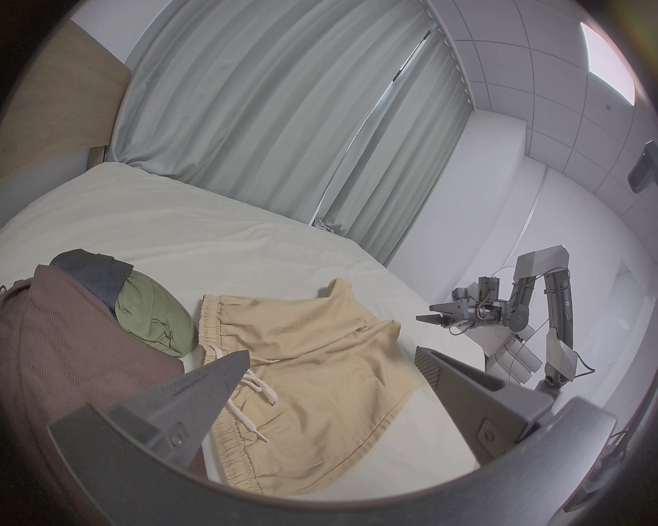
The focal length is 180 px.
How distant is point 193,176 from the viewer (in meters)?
0.79

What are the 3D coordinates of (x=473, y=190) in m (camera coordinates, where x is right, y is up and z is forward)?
(1.822, 0.910, 1.752)

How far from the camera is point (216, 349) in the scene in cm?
17.7

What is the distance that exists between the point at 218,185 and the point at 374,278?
1.06 m

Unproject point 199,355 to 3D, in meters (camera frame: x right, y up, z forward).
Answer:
(-0.180, -0.129, 0.196)

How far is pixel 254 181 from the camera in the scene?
1017mm

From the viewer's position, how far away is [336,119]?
100.7cm

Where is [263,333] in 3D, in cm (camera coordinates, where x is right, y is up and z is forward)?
(-9.0, -9.8, 22.8)

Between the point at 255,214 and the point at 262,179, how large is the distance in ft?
0.96

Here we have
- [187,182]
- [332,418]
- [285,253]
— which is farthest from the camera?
[187,182]

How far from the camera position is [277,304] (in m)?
0.28

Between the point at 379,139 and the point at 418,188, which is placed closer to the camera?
the point at 379,139

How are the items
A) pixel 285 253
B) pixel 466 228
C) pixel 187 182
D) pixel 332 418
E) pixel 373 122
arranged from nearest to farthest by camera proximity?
pixel 332 418, pixel 285 253, pixel 187 182, pixel 373 122, pixel 466 228

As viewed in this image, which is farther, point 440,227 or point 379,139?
point 440,227

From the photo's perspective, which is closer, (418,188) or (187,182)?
(187,182)

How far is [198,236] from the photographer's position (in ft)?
1.41

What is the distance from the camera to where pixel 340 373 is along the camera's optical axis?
0.948 ft

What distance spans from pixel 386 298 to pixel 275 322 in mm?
638

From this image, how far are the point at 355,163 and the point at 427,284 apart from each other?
5.650ft

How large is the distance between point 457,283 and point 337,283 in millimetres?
2173

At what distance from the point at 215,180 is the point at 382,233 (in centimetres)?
166.9

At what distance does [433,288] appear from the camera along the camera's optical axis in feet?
6.83

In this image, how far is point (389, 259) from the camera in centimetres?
232.0
